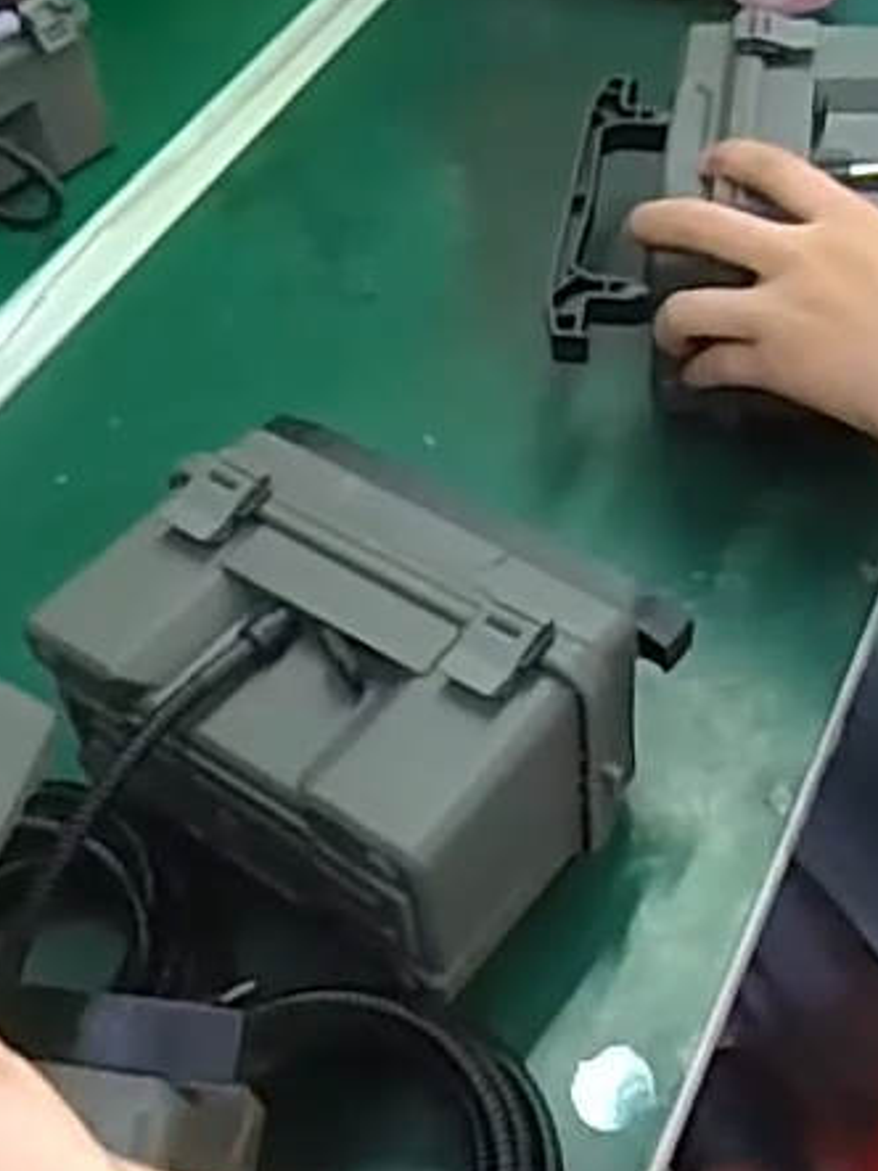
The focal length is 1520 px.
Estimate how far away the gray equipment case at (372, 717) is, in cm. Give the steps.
Endpoints: (136, 521), (605, 841)
Actual span: about 18.7 cm
Apparent span = sqrt((605 - 136)^2 + (841 - 521)^2) = 568 px
Depth = focal length * actual span / apparent span = 1520 * 18.7 / 568 = 50.0 cm
